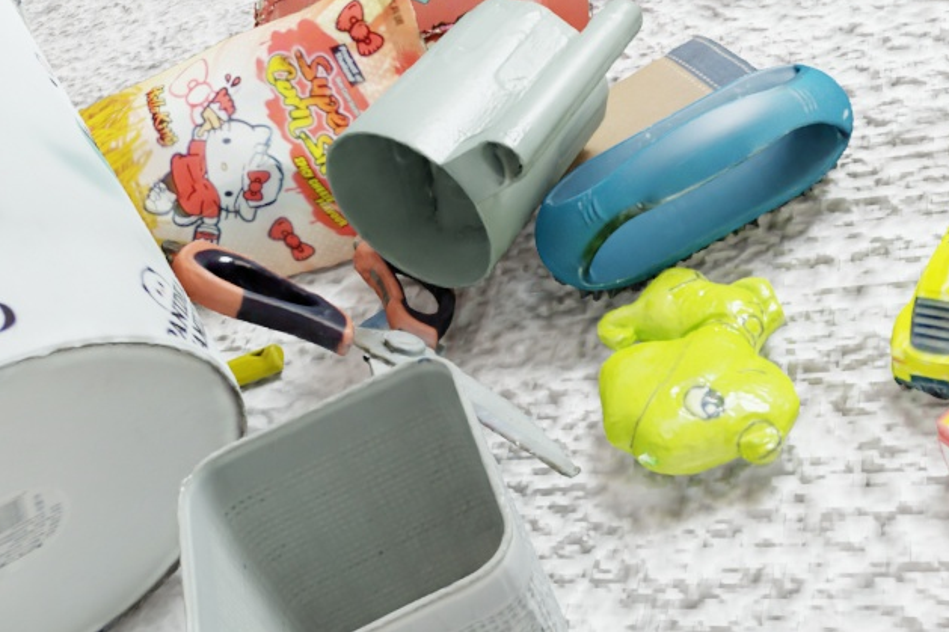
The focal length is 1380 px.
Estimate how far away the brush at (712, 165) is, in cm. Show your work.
Edge pixels: (541, 262), (845, 93)
Actual size across the view ≈ 14.1 cm
Size in the image = √((845 - 541)² + (262 - 93)²) = 348 px
Depth = focal length · actual size / size in the image = 1380 · 14.1 / 348 = 55.9 cm
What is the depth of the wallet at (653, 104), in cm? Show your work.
Edge pixels: (576, 163), (754, 67)
Actual size across the view ≈ 9.3 cm
Size in the image = √((754 - 576)² + (163 - 67)²) = 202 px
Depth = focal length · actual size / size in the image = 1380 · 9.3 / 202 = 63.5 cm
